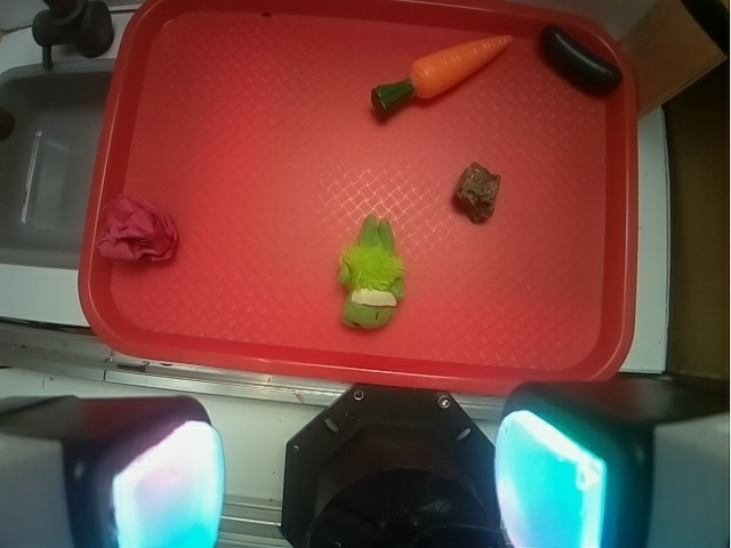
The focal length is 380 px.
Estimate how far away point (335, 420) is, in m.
0.253
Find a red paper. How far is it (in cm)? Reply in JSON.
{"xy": [136, 228], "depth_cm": 25.7}
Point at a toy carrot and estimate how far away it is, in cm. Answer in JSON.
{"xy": [446, 67], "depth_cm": 27.4}
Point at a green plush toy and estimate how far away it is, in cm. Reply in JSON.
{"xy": [371, 275], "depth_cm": 26.5}
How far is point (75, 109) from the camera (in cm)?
31.3
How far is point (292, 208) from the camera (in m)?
0.290
